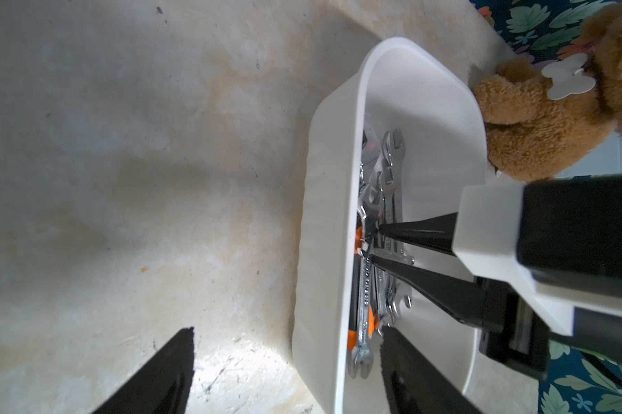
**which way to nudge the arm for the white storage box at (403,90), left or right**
right

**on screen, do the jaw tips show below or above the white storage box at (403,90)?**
below

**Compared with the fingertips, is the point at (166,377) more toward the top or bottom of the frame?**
bottom

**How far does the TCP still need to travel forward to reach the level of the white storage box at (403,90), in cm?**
13.7 centimeters

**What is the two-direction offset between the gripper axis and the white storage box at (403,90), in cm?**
right: 8.4 centimeters and up: 8.2 centimeters

